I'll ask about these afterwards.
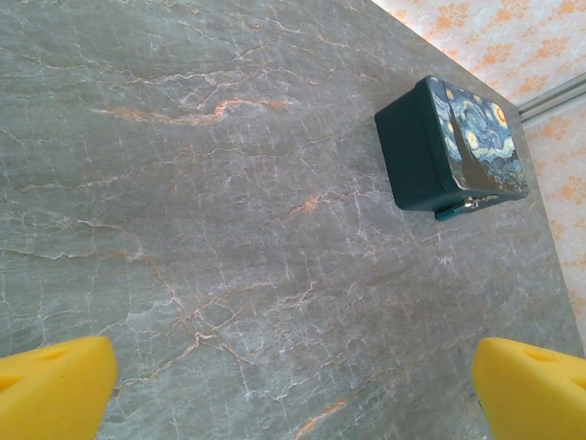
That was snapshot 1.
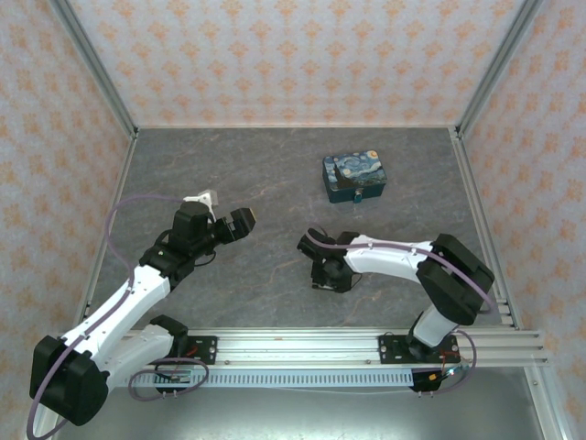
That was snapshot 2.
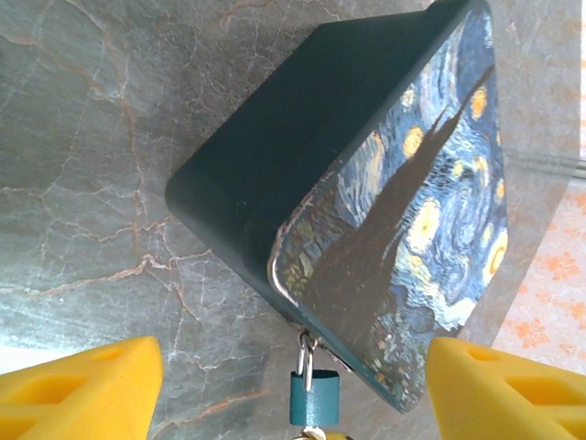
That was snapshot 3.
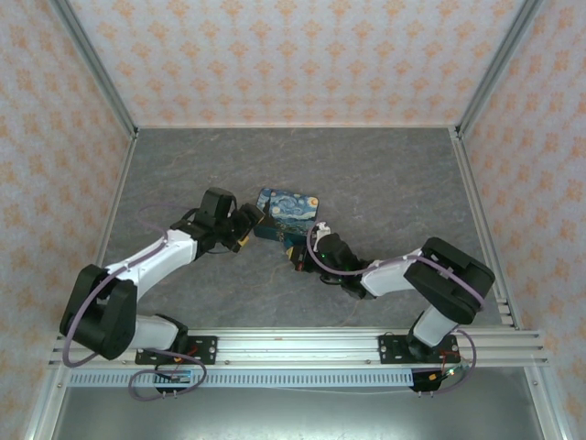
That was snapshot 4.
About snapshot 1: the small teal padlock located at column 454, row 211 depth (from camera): 0.424 m
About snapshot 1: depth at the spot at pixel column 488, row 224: 0.517 m
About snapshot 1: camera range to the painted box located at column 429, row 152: 0.365 m
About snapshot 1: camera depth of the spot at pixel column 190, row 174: 0.268 m
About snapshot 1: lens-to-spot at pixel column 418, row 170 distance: 0.376 m
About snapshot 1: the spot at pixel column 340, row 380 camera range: 0.292 m
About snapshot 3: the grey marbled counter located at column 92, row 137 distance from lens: 0.125 m
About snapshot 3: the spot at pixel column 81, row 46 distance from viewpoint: 0.115 m
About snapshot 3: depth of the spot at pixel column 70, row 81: 0.116 m
